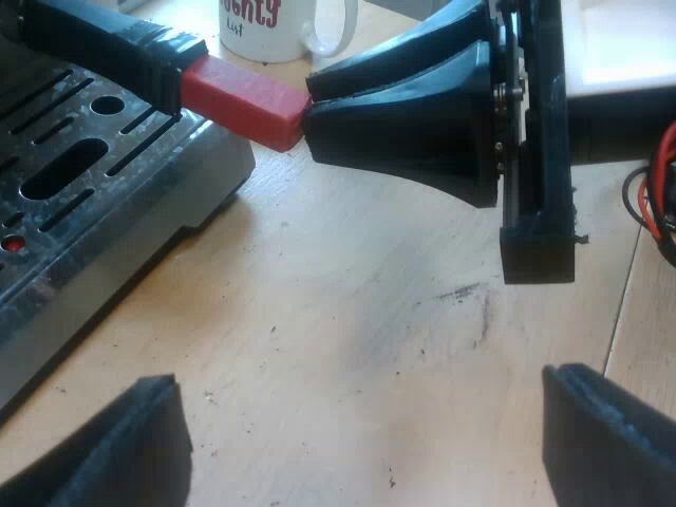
The pale wooden table @ <370, 317> is how far from the camera? Give it in inches.
14.8
What's the depth to the spot at pixel <44, 246>? Give it in inches.
12.0
What's the depth to the spot at pixel <167, 477>? Give it in inches.
4.3
